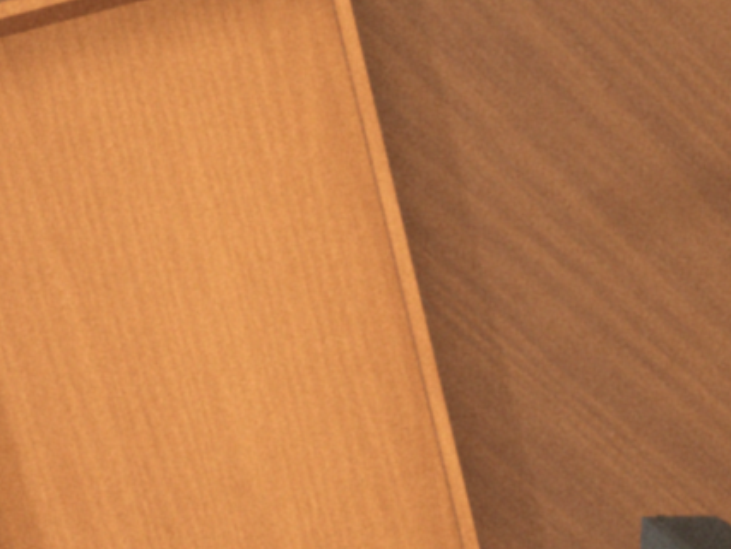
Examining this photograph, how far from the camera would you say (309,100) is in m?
0.248

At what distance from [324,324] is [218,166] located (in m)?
0.056

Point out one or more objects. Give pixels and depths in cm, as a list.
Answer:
- tray (153, 291): 25.0 cm

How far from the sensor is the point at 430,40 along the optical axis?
0.825ft

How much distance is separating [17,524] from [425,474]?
12.7 centimetres

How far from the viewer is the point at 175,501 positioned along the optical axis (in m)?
0.256

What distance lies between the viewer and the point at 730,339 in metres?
0.262

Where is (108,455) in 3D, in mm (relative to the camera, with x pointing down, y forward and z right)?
(56, 254, -79)

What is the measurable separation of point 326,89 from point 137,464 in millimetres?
126

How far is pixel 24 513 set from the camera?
254 millimetres

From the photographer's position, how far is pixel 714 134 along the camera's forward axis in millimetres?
257

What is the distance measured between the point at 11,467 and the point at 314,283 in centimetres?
10.9

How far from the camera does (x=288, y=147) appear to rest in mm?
249

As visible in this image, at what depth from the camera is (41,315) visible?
250mm

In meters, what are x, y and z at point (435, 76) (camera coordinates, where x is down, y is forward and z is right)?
(-0.058, 0.252, 0.020)
